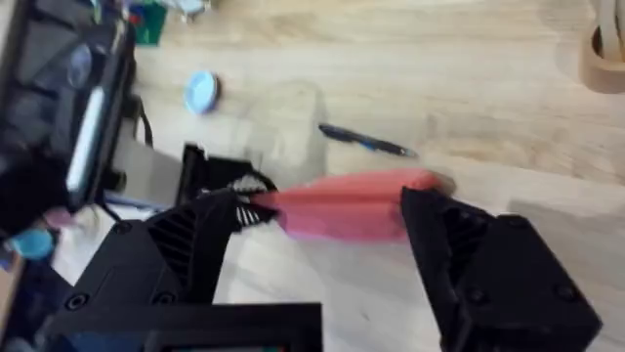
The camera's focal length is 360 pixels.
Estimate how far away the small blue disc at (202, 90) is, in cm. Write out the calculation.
Physical span ~ 8.3 cm
Opposite edges: (202, 70), (202, 114)
Span in pixels = 114 - 70 = 44 px
Depth = focal length * physical span / span in pixels = 360 * 8.3 / 44 = 67.9 cm
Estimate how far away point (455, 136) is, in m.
0.404
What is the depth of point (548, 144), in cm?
35.4
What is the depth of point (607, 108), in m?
0.332
